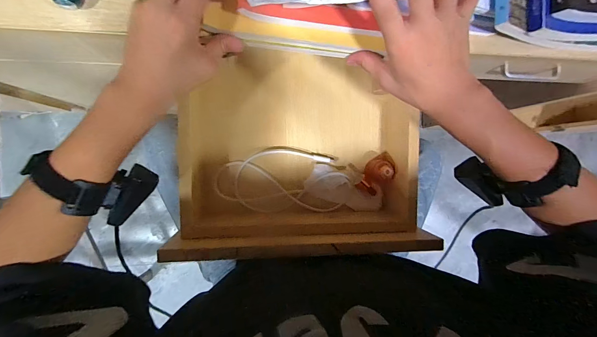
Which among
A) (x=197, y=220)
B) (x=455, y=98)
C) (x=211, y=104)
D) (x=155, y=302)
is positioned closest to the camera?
(x=455, y=98)

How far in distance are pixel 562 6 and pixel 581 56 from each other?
12.3 cm

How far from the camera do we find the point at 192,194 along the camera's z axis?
39.0 centimetres

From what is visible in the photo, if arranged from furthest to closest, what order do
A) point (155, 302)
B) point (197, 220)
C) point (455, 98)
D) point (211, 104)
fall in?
point (155, 302)
point (211, 104)
point (197, 220)
point (455, 98)

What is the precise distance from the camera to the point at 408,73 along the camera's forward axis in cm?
27.4

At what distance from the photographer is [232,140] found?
46.5cm

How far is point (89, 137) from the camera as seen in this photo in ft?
0.855

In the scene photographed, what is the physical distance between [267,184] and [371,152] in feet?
0.616

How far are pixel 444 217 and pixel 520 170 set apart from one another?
1.137 ft

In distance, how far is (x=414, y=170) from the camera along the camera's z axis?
42.4cm

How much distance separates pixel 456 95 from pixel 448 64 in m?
0.033

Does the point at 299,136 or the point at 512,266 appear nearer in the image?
the point at 512,266

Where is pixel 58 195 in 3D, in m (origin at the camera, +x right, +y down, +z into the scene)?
(-0.219, 0.024, 0.258)

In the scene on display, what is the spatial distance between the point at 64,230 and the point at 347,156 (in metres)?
0.388

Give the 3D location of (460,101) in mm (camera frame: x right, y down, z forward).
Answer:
(164, -68, 287)

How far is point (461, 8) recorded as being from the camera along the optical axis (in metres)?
0.253

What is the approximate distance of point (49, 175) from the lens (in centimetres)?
25.4

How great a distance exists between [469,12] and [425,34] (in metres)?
0.044

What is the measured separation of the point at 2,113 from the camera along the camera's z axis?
896mm

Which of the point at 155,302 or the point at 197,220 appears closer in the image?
the point at 197,220

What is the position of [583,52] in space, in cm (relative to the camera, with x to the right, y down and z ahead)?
(37.6, -15.3, 37.5)

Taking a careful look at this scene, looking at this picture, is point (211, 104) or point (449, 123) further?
point (211, 104)

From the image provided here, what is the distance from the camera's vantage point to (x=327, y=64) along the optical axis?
0.474 meters
